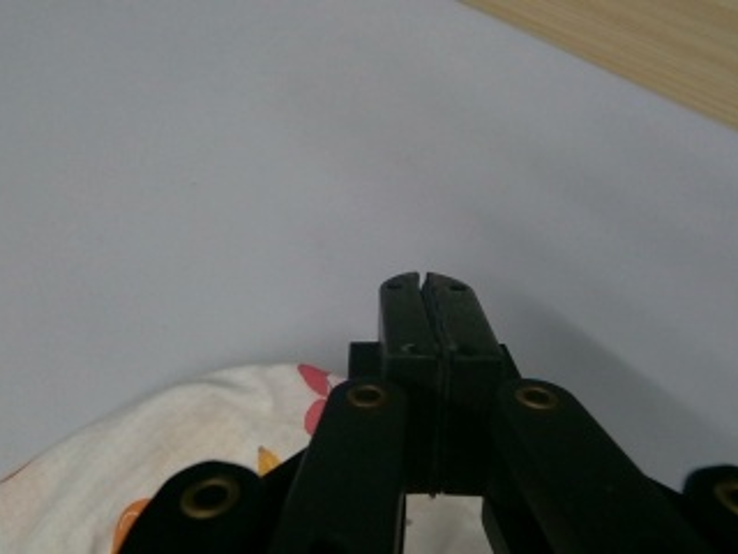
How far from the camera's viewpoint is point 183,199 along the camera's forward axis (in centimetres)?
19.2

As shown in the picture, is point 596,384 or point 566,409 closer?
point 566,409

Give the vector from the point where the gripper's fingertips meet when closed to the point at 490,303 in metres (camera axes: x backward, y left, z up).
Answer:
(-0.039, -0.027, -0.002)

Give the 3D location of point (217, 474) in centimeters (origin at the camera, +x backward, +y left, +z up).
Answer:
(-6.1, 1.8, -2.4)

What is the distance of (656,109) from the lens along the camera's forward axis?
0.169 meters

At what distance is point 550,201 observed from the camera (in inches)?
6.38

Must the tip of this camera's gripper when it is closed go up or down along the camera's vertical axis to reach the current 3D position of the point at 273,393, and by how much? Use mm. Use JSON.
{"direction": "down", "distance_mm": 27}

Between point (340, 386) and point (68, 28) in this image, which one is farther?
point (68, 28)

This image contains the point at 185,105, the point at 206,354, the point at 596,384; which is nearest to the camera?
the point at 596,384

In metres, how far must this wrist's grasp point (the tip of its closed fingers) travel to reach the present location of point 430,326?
0.024

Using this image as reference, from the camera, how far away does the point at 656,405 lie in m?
0.131

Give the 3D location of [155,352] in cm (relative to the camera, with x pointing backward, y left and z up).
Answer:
(-16.6, 7.1, -2.5)

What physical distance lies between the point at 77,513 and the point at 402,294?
11.8cm

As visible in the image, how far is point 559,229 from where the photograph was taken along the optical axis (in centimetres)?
15.7

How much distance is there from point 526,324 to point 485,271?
2.1cm

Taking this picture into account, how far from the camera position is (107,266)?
186 millimetres

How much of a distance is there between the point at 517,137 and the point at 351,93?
68 millimetres

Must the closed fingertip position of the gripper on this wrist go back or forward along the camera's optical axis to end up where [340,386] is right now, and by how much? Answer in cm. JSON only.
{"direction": "back", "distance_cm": 3.5}

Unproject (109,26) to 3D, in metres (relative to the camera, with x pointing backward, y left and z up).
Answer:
(-0.249, 0.130, 0.125)

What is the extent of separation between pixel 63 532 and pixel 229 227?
10.6 centimetres

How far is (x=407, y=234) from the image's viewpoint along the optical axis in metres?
0.167

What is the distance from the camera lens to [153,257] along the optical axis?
0.603 ft

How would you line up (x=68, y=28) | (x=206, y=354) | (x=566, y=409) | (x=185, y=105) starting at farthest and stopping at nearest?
(x=68, y=28)
(x=185, y=105)
(x=206, y=354)
(x=566, y=409)

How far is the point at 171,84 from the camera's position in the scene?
22.2 centimetres

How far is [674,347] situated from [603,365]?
0.78 inches

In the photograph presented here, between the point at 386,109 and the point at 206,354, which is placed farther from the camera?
the point at 386,109

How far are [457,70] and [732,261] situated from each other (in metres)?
0.115
